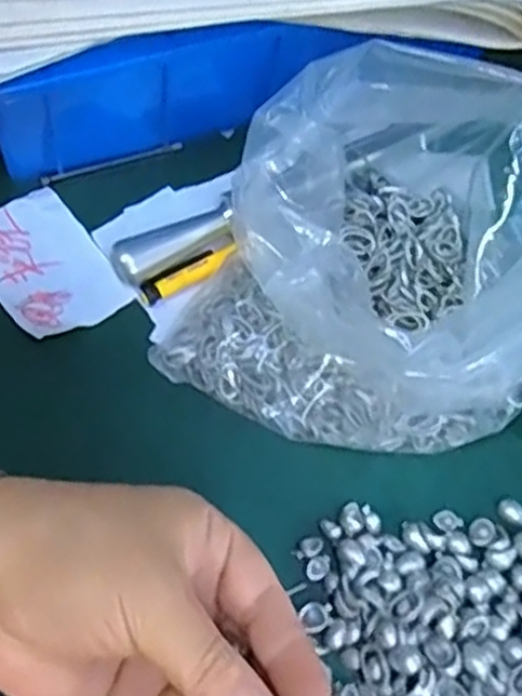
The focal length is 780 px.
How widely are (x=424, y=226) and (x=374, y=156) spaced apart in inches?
2.23

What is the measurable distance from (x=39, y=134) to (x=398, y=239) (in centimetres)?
17.5

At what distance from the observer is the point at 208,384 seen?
13.57 inches

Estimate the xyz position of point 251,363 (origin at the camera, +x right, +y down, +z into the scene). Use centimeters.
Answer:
(-0.5, 0.5, 34.3)

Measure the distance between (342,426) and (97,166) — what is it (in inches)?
6.86

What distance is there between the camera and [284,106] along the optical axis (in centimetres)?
32.7

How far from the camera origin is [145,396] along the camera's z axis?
0.35 m

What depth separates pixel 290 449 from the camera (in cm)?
34.4

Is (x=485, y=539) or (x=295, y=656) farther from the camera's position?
(x=485, y=539)

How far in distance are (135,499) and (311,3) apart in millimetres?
197

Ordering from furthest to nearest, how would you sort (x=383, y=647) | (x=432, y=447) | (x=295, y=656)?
1. (x=432, y=447)
2. (x=383, y=647)
3. (x=295, y=656)

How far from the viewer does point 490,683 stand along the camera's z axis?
0.32 meters

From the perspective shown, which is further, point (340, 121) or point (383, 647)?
point (340, 121)

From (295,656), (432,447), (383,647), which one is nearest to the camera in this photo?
(295,656)

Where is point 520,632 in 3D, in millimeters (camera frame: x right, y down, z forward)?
(96, 105, 320)

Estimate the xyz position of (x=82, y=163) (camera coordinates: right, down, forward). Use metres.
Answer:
(-0.090, -0.093, 0.380)

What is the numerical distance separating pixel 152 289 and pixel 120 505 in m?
0.13

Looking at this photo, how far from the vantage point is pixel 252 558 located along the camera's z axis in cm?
27.0

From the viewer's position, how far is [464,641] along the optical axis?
0.32m

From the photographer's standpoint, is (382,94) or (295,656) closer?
(295,656)

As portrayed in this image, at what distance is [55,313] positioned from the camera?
13.85 inches

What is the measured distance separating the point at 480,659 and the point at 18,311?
0.765ft

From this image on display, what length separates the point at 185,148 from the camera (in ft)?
1.29
